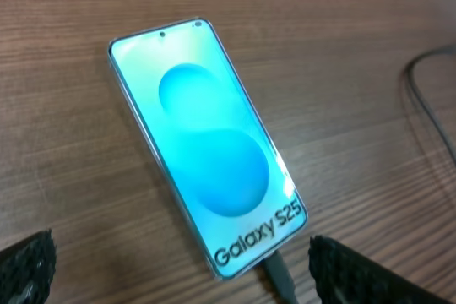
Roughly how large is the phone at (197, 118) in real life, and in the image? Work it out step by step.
Physical size: about 14.6 cm
Endpoints: (152, 28), (267, 255)
Size in pixels = sqrt((267 - 152)^2 + (255 - 28)^2) = 254 px
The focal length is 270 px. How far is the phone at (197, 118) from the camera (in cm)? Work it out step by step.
Depth = focal length * physical size / size in pixels = 270 * 14.6 / 254 = 15.5 cm
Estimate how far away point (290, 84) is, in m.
0.198
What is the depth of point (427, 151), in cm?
23.4
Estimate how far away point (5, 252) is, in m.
0.074
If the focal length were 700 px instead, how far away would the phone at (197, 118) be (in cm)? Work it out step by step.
Depth = focal length * physical size / size in pixels = 700 * 14.6 / 254 = 40.2 cm
